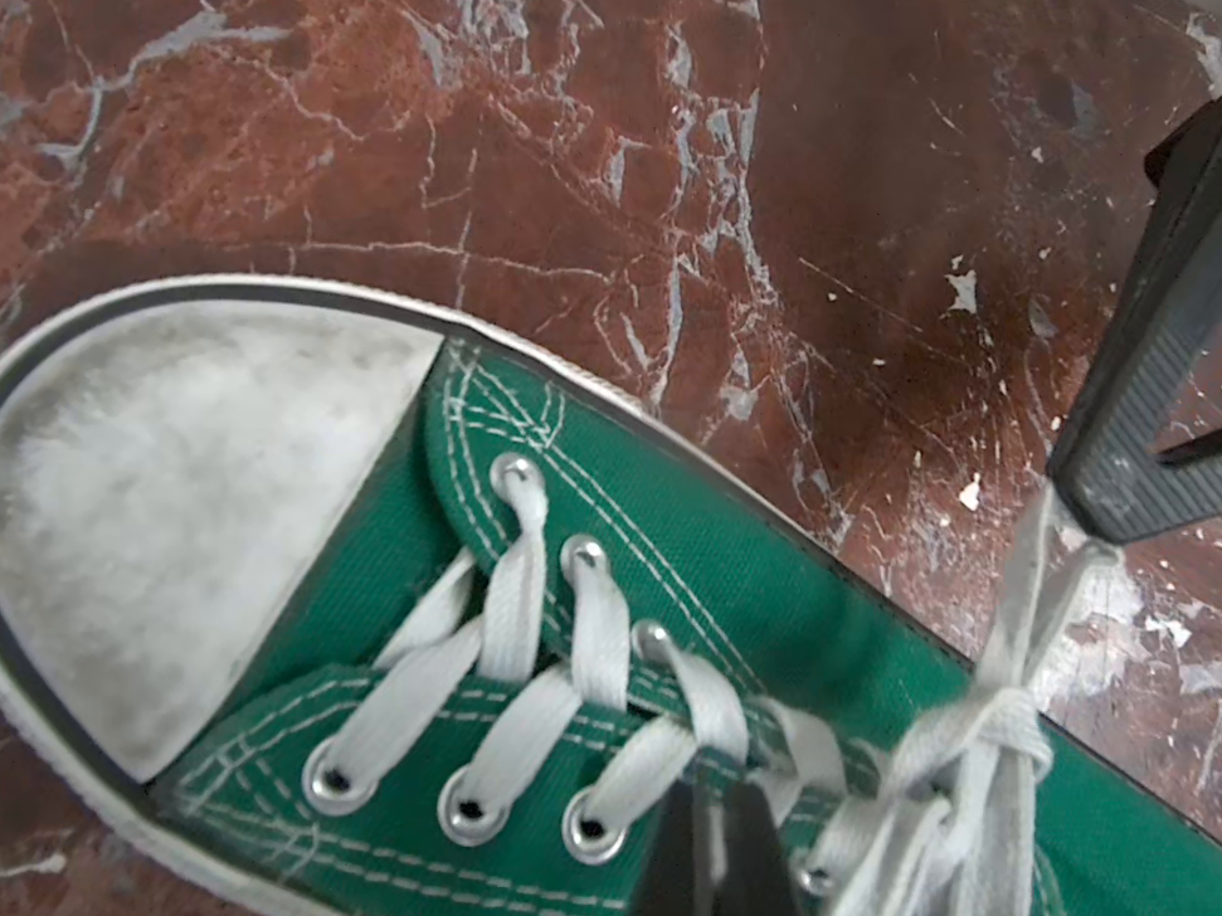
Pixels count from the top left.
[request] To centre the shoe in a zoomed-in view, which direction should the image itself be dragged, left or right?
[reply] Right
[request] Which would a vertical shutter slit moving right-to-left across the frame expose last, the shoe or the scuffed greyish rubber toe cap near (181, 451)?
[reply] The scuffed greyish rubber toe cap
[request] If you ran np.fliplr on the photo, which side would the scuffed greyish rubber toe cap near (181, 451) appear on, right or left?
[reply] Right
